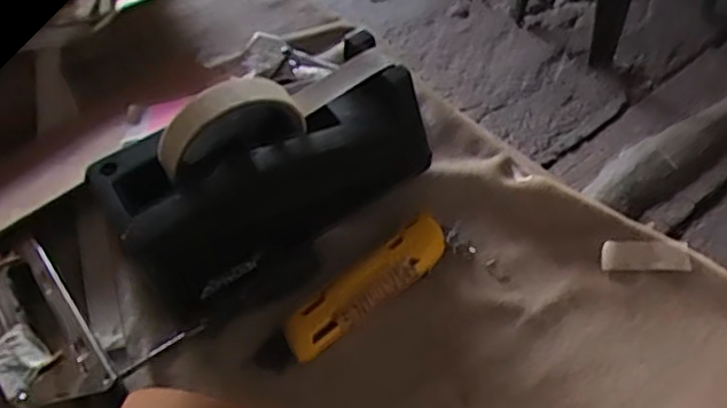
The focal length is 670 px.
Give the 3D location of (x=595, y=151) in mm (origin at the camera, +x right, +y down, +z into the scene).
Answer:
(541, -122, 1570)

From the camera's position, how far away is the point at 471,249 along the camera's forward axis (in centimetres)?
45.2

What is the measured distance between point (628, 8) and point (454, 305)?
160.2 cm

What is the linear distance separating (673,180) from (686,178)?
0.034 meters

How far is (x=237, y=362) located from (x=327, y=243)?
0.096 m

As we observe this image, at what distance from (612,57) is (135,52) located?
1.485 m

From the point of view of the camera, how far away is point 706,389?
1.233 ft

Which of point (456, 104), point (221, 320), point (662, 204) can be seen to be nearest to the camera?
point (221, 320)

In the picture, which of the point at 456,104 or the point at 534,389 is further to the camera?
the point at 456,104

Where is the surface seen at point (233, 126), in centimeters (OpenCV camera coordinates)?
(-7.3, -4.3, 37.6)

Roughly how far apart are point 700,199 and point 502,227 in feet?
3.833

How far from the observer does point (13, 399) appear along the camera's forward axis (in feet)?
1.225

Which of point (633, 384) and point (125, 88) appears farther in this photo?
point (125, 88)

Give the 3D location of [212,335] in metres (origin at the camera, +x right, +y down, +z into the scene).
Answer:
(-0.094, 0.082, 0.418)

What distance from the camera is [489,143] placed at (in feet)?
1.625

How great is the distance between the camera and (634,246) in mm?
430

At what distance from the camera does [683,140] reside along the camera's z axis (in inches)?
60.14

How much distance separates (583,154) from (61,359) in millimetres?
1388

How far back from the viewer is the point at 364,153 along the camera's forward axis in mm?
422

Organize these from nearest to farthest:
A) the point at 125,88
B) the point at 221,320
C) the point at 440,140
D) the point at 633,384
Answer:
the point at 633,384 → the point at 221,320 → the point at 440,140 → the point at 125,88

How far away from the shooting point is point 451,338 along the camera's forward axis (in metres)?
0.409

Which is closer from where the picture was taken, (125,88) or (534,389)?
(534,389)

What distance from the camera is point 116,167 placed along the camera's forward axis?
1.290ft
